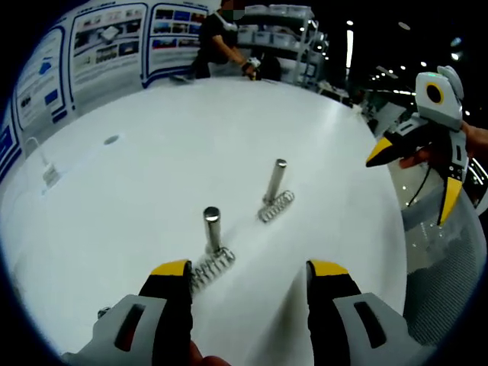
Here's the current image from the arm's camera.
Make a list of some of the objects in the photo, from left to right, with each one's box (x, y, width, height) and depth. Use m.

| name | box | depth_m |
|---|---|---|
| metal spring | [191, 247, 45, 47] | 0.130 |
| silver metal pin | [204, 207, 17, 47] | 0.101 |
| metal spring | [258, 191, 37, 32] | 0.177 |
| silver metal pin | [263, 159, 24, 46] | 0.158 |
| white storage bin | [278, 58, 29, 26] | 1.727 |

